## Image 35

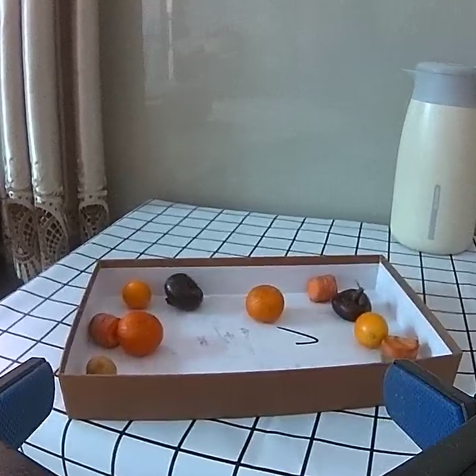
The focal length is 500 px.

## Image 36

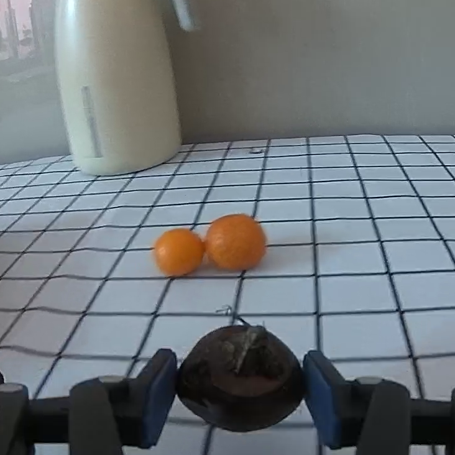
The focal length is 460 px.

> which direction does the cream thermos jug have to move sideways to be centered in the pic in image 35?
Left.
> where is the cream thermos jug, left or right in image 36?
Left.
